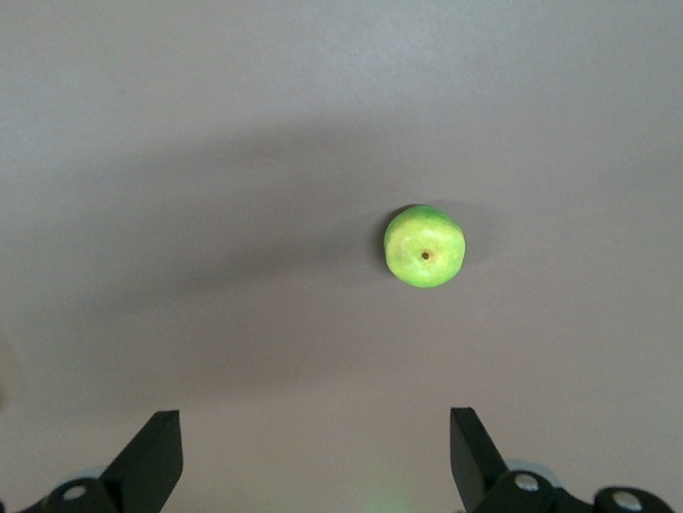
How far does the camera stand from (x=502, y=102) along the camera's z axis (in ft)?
1.48

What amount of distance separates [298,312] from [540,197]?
0.30 metres

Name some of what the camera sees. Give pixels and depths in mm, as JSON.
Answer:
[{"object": "apple", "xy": [425, 247], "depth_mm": 444}]

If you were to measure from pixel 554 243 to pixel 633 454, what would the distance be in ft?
1.13

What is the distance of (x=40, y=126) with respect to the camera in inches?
18.00

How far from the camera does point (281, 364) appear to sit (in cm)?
56.1

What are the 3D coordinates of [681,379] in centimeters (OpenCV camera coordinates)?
(43.1, 15.6, 57.3)

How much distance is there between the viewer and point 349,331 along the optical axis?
0.55 metres

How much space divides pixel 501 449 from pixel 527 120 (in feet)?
1.40

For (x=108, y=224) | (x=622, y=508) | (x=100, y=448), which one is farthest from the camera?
(x=100, y=448)

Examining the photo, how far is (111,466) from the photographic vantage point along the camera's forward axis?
0.384ft

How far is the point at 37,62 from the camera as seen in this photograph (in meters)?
0.44

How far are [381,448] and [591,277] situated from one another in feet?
1.12

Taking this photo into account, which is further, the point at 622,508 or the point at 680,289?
the point at 680,289

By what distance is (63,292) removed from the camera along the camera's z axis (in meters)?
0.52

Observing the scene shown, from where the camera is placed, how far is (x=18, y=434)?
59.8 cm

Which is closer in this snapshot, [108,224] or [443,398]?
[108,224]

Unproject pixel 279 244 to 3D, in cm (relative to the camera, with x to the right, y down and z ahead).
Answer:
(-6.7, -1.3, 50.4)
